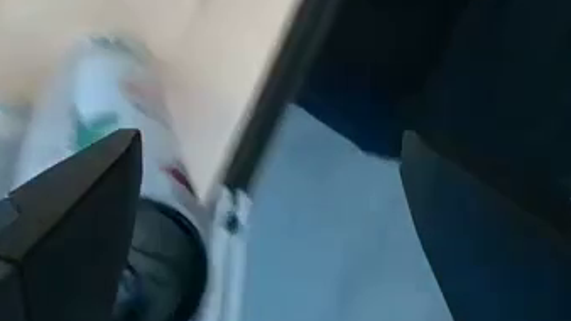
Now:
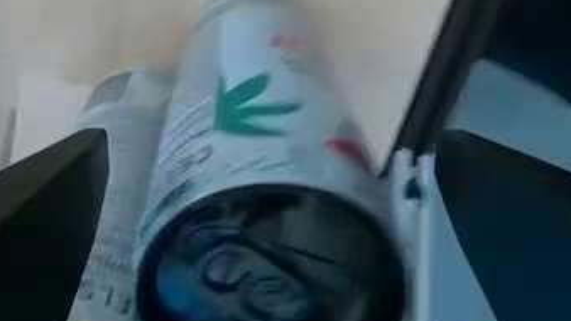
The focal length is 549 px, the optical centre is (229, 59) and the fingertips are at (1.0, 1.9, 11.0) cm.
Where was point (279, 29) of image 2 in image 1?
[129, 76]
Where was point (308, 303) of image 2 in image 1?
[134, 281]
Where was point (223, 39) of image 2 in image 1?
[80, 83]
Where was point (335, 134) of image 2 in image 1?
[170, 163]
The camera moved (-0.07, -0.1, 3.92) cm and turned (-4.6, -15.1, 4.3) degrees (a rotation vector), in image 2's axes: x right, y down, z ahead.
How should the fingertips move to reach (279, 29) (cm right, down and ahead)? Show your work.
Match in image 1: (129, 76)
Lens distortion: small, but the parallax is too slight for a reliable depth
Depth ≈ 17.7 cm
Right of the camera = (x - centre x) × depth / focal length = (279 - 229) × 17.7 / 549 = 1.6 cm
Down from the camera = (y - centre y) × depth / focal length = (29 - 59) × 17.7 / 549 = -1.0 cm
From the fingertips = (right, down, depth) - fingertips = (1.6, -1.0, 17.7) - (1.0, 1.9, 11.0) = (0.6, -2.9, 6.7) cm
Between the fingers? no
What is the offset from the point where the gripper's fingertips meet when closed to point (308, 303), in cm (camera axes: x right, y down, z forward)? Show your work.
Match in image 1: (134, 281)
Lens distortion: small
With the camera's turn undone = (134, 281) rotated by (4.6, 15.1, -4.3) degrees = (295, 231)
Disparity in y = 231 - 303 = -72 px
Pixels from centre = 231 - 59 = 172 px
Depth = (focal length × move down - pixels from centre × move ahead) / disparity = (549 × (-0.1) - 172 × 3.92) / (-72) = (-54.9 - 674.24) / (-72) = -729.14 / (-72) = 10.1 cm
Right of the camera = (x - centre x) × depth / focal length = (308 - 229) × 10.1 / 549 = 1.5 cm
Down from the camera = (y - centre y) × depth / focal length = (303 - 59) × 10.1 / 549 = 4.5 cm
From the fingertips = (right, down, depth) - fingertips = (1.5, 4.5, 10.1) - (1.0, 1.9, 11.0) = (0.5, 2.6, -0.9) cm
Between the fingers? no
